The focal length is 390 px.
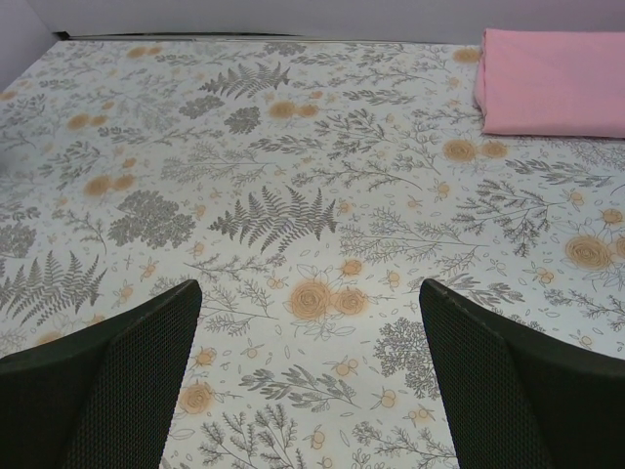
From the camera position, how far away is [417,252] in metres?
0.404

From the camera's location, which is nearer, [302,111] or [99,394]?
[99,394]

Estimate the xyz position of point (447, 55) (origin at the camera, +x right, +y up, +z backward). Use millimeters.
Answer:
(207, 282, -585)

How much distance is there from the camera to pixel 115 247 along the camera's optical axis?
474 mm

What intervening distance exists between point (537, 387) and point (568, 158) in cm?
46.4

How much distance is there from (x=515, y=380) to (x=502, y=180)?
412mm

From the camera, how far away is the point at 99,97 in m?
0.675

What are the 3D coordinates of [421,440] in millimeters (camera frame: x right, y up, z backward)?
(88, -164, -309)

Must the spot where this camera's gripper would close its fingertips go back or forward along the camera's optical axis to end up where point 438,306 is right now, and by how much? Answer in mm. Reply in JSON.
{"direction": "back", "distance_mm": 21}

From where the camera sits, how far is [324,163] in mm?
497

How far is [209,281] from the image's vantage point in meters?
0.425

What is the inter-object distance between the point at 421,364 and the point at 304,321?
11.7 centimetres

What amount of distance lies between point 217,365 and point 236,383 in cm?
2.8

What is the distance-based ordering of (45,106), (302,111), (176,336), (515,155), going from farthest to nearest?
1. (45,106)
2. (302,111)
3. (515,155)
4. (176,336)

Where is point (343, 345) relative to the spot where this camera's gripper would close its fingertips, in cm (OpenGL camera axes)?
(3.0, -8.1, -21.3)

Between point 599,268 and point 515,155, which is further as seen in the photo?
point 515,155

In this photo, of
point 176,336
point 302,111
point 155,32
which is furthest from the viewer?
point 155,32

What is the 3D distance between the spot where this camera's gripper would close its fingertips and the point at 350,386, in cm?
22.5

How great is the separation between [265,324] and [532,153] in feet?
1.206

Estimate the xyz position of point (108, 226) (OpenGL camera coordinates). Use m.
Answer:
(-0.266, 0.017, -0.496)

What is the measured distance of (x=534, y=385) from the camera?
0.236 feet

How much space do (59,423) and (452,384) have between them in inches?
3.93

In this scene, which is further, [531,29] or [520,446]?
[531,29]

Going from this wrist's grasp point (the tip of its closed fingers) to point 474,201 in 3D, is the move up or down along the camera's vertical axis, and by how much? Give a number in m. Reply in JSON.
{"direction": "up", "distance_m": 0.061}

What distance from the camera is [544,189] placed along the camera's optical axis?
0.422 metres

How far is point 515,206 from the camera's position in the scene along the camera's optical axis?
0.416m

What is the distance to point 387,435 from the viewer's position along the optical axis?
31.5 centimetres
